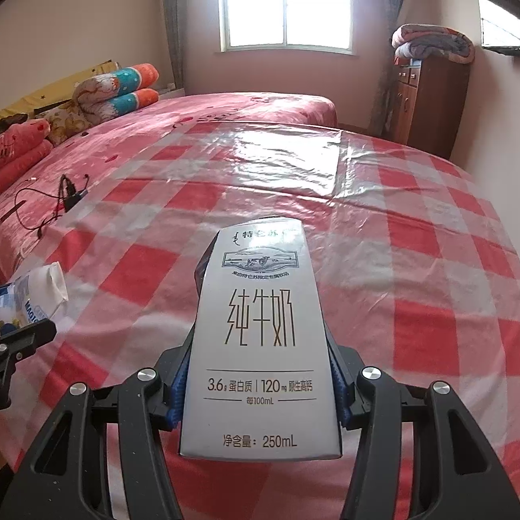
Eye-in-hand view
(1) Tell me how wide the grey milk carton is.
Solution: ~5.3 cm.
